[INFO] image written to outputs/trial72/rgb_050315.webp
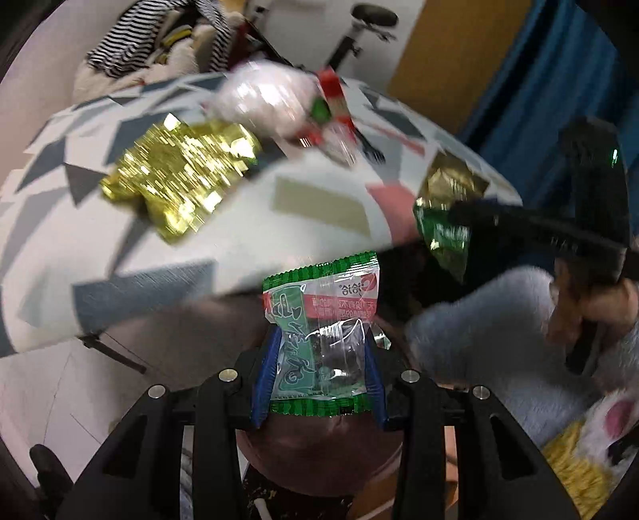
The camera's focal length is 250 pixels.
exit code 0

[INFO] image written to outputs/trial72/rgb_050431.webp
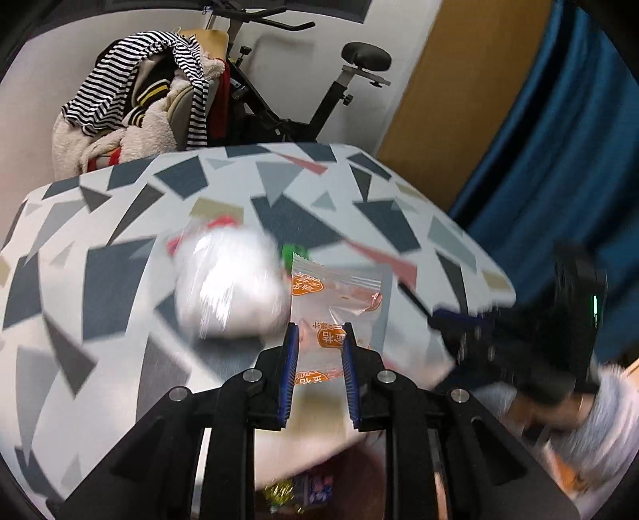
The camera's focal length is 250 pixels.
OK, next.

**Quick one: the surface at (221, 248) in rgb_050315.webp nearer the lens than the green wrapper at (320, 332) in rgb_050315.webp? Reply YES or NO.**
NO

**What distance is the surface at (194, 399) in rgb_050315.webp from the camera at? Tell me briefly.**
Depth: 6.8 cm.

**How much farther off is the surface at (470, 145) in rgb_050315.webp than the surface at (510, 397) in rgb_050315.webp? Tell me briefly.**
43.0 cm more distance.

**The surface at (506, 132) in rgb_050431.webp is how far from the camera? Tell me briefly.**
About 46.2 cm.

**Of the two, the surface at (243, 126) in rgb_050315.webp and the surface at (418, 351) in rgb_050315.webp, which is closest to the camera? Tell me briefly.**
The surface at (243, 126) in rgb_050315.webp.

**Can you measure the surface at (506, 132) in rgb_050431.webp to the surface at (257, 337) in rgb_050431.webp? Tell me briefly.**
Straight line: 78.0 cm.

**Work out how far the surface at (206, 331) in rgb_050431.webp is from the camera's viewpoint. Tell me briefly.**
Around 18.9 cm.

